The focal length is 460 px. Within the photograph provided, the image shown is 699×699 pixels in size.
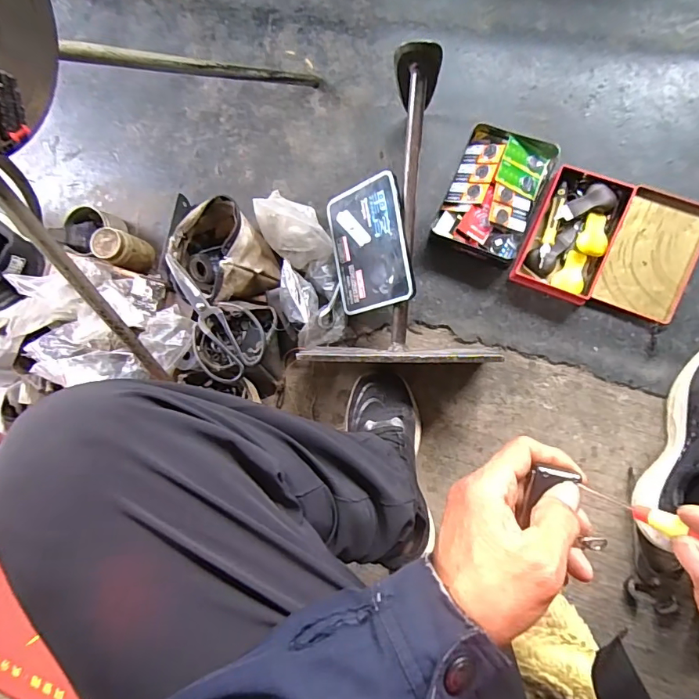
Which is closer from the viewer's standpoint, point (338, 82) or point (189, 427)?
point (189, 427)

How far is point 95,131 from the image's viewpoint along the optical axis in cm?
70.2

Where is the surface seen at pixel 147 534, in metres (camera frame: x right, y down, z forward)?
(-0.113, 0.103, 0.254)

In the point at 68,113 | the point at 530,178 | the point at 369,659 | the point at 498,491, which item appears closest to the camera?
the point at 369,659

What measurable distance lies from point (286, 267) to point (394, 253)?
0.13m

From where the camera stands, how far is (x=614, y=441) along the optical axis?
1.986 feet

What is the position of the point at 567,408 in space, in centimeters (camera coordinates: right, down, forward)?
(28.6, 7.8, 61.6)

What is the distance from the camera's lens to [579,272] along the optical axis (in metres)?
0.59

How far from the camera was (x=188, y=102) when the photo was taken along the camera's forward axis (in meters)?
0.68

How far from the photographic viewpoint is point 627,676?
30.1 cm

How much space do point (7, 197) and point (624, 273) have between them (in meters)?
0.67

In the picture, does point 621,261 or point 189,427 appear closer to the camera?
point 189,427

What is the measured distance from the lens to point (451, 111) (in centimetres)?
63.1

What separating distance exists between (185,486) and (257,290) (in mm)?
402

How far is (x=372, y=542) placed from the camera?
0.48m

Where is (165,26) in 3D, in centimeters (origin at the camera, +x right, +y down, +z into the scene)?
(-27.9, -48.8, 67.9)

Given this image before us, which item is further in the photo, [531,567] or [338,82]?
[338,82]

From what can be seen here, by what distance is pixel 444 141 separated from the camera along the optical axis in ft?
2.08

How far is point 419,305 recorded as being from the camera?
639 millimetres

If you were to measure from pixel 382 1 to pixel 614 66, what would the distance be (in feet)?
1.07

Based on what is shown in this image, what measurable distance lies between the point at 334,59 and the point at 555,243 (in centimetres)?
40.2

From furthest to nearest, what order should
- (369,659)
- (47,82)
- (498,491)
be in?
(47,82) → (498,491) → (369,659)

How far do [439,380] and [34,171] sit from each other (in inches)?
27.38
